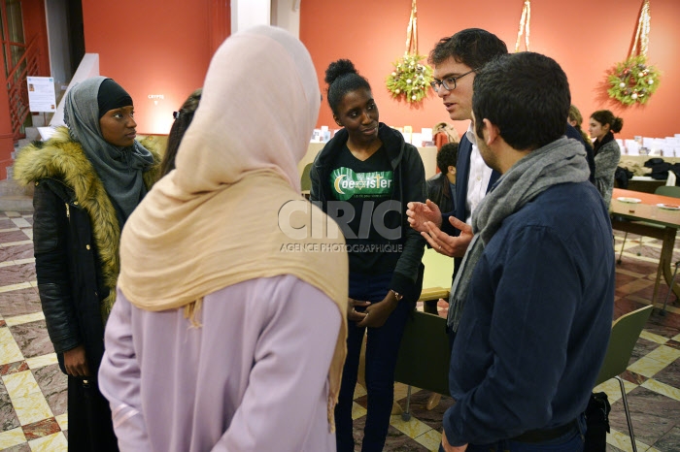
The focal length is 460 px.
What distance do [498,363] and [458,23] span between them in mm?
8853

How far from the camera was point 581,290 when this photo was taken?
37.7 inches

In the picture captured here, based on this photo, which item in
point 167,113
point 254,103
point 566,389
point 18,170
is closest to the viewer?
point 254,103

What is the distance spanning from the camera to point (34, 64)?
29.9ft

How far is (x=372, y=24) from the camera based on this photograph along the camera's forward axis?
829cm

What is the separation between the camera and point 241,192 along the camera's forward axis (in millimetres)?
780

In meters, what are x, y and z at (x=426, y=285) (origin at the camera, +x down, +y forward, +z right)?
(0.32, 2.43, 0.46)

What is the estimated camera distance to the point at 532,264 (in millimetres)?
926

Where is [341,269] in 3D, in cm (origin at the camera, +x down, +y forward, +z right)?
(8, 82, 0)

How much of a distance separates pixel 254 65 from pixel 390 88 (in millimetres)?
8171

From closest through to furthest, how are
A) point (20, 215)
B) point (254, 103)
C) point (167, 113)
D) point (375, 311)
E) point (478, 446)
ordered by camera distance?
point (254, 103) → point (478, 446) → point (375, 311) → point (20, 215) → point (167, 113)

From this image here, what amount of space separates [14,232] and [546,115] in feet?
21.4

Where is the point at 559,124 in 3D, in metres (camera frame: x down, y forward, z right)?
(-0.23, 1.02, 0.49)

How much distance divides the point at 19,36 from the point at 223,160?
10.8 meters

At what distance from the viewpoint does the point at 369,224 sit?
1.95 meters

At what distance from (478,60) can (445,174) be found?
6.24 feet

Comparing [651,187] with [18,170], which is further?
[651,187]

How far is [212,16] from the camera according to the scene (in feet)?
24.9

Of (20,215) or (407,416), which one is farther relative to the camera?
(20,215)

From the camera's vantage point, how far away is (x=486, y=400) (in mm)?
1014

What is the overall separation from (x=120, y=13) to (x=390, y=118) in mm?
4903

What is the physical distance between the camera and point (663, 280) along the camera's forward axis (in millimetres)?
4902

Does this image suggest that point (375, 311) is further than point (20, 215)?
No
